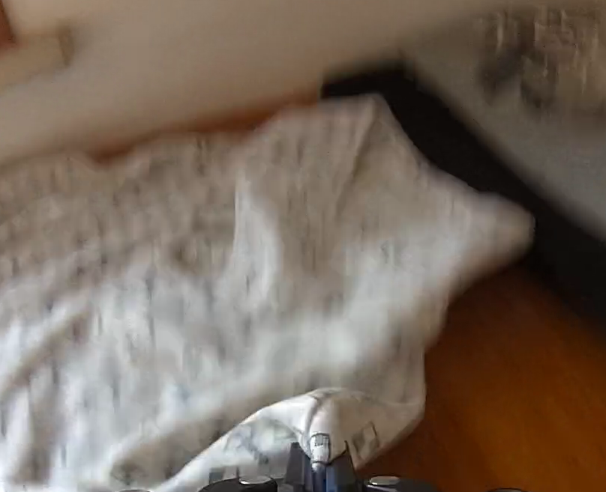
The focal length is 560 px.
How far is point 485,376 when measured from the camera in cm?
21.9

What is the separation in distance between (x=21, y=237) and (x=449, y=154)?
0.900 ft

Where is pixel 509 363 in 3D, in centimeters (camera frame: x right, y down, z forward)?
(8.7, 4.8, 22.1)

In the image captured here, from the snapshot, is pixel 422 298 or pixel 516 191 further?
pixel 516 191

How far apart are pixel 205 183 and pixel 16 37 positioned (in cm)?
20.1

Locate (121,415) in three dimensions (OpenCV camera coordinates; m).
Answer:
(-0.074, 0.067, 0.213)

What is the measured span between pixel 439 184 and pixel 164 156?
0.594ft

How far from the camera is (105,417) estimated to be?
21.3 cm

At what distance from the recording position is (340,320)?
221 mm

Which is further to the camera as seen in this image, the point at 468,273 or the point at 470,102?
the point at 470,102

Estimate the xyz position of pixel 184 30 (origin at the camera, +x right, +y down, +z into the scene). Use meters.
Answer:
(-0.091, -0.170, 0.411)

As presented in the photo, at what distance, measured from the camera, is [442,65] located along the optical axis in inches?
15.79

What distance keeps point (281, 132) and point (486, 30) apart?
212mm

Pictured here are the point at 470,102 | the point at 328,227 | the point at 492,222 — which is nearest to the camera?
the point at 492,222

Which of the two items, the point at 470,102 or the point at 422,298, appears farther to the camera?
the point at 470,102

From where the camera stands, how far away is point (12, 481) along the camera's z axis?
0.187 metres

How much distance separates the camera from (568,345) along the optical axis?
223mm

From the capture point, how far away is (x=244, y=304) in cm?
25.0

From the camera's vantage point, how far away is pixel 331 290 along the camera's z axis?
0.812ft

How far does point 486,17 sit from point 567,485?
411mm

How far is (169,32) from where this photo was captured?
407 millimetres

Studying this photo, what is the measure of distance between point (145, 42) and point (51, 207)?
0.151 m

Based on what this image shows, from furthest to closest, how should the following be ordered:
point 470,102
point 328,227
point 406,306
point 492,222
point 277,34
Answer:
1. point 277,34
2. point 470,102
3. point 328,227
4. point 492,222
5. point 406,306
